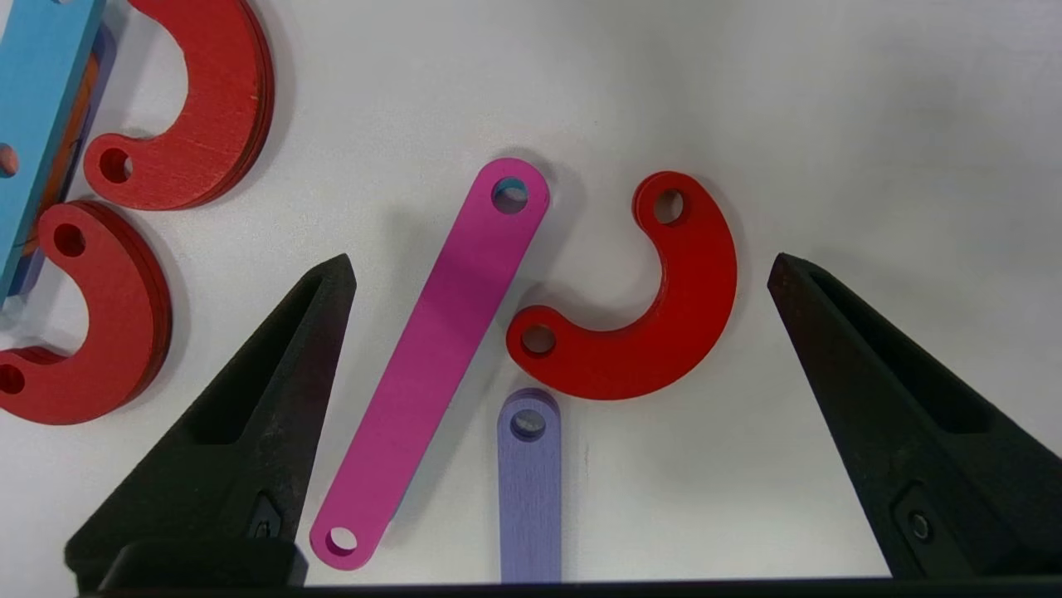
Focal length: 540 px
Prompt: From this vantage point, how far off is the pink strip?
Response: 141 mm

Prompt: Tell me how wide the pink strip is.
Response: 20 mm

